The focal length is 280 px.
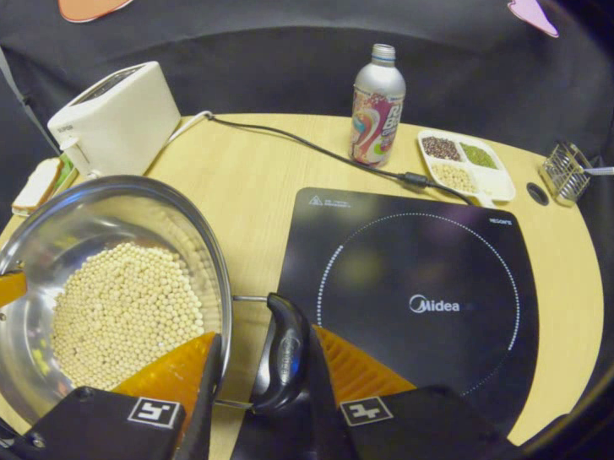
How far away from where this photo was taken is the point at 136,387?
0.231 ft

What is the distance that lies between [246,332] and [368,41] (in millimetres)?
579

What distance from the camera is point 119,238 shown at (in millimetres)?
217

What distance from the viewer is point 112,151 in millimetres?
291

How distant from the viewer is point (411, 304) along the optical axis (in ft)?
0.716

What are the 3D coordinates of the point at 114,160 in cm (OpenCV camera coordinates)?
(-26.7, -11.4, 30.3)

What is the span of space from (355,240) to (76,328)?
291mm

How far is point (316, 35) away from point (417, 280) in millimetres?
504

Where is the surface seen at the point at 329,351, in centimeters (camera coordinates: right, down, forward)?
(1.3, 6.5, 11.8)

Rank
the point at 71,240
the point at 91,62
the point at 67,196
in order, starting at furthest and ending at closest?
the point at 91,62 > the point at 71,240 > the point at 67,196

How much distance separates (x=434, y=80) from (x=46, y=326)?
77.6 cm

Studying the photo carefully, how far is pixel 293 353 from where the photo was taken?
0.127 m

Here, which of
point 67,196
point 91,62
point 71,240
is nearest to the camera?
point 67,196

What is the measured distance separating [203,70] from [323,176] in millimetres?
391

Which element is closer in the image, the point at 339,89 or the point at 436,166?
the point at 436,166

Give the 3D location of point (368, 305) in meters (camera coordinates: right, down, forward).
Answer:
(0.055, 0.073, 0.221)

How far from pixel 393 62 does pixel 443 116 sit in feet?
1.147

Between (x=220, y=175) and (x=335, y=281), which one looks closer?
(x=335, y=281)

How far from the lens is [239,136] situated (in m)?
0.444

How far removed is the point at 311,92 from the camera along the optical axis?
51.7 centimetres

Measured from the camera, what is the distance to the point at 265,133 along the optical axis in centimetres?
44.8

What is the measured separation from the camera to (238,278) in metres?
0.281

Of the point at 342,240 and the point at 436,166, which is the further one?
the point at 436,166
